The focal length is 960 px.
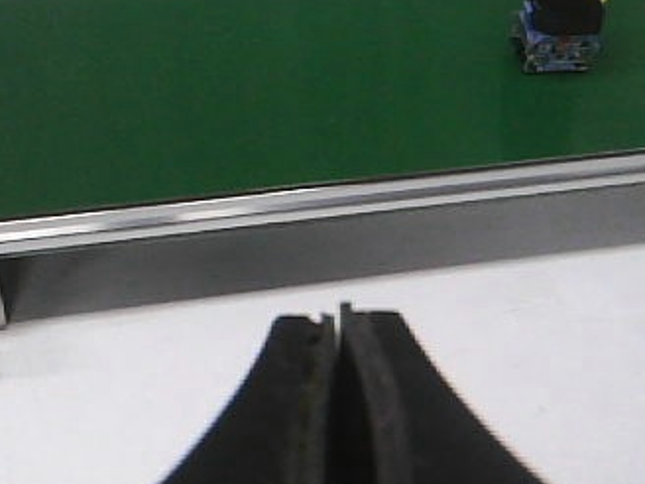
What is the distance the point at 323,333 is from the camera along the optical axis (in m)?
0.12

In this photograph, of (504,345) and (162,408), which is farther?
(504,345)

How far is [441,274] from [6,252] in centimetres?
20.2

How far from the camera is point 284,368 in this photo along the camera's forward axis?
106mm

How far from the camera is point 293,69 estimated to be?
457 millimetres

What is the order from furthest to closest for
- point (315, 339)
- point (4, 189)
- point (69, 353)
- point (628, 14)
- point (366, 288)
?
point (628, 14), point (366, 288), point (69, 353), point (4, 189), point (315, 339)

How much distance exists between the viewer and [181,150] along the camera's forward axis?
420mm

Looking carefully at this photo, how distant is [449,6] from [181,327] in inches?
8.37

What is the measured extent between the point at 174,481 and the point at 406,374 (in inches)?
1.17

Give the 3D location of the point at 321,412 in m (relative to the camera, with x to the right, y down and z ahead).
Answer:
(0.000, 0.017, 0.097)

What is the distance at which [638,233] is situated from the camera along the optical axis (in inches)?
19.66

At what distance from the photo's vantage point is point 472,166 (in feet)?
1.40

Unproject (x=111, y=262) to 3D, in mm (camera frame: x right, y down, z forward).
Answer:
(-101, 10, 464)

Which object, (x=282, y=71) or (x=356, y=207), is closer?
(x=356, y=207)

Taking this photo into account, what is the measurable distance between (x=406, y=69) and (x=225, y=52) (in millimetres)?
88

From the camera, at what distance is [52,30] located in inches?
18.19

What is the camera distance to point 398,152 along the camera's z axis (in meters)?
0.43

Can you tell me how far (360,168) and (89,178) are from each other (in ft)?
0.38

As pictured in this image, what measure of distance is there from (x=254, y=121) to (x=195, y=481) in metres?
0.36

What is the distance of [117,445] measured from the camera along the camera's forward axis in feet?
1.34

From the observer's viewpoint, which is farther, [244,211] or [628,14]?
[628,14]

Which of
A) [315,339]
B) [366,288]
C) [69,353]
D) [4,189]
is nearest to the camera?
[315,339]

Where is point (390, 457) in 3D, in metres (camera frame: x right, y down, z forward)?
(0.006, 0.019, 0.086)
